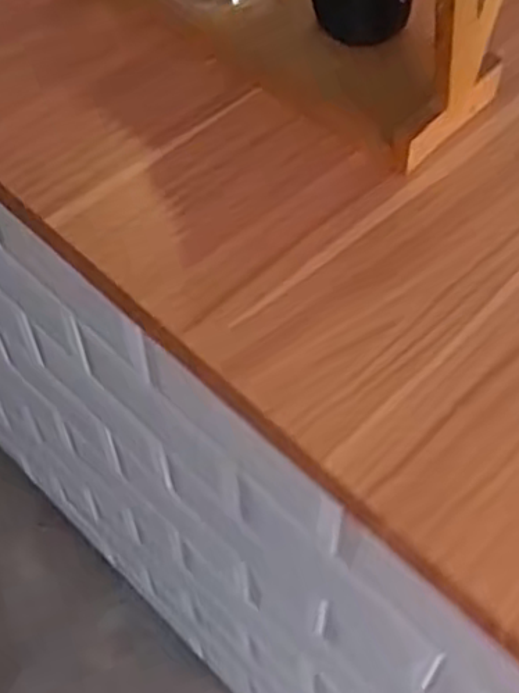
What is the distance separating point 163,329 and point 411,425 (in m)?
0.176

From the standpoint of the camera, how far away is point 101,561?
5.022 feet

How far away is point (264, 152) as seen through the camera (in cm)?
68.5

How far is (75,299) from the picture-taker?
2.350 ft

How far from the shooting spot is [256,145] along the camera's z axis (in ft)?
2.257

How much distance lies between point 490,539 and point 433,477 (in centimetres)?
4.8

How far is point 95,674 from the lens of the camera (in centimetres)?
146.5

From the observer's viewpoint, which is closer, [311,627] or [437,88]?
[437,88]

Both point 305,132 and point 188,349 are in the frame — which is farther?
point 305,132

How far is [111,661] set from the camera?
1.466m

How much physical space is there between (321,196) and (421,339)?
0.482ft

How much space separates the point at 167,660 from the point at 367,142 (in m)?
1.026

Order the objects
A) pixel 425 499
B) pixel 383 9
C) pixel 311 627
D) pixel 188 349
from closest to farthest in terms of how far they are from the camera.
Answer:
pixel 425 499 < pixel 188 349 < pixel 383 9 < pixel 311 627

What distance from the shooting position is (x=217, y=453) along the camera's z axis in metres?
0.706

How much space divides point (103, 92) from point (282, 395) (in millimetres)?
305

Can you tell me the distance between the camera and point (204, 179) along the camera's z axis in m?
0.663

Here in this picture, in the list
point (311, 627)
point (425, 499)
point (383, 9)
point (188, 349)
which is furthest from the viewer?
point (311, 627)

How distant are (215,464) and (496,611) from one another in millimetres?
285

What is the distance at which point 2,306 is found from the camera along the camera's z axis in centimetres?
93.5

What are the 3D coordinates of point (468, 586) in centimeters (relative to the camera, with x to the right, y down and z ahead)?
(11.8, 13.4, 50.6)

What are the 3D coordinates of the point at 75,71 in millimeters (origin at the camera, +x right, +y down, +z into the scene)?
(-147, -222, 724)

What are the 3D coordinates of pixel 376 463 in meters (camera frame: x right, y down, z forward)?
(0.071, 0.069, 0.539)
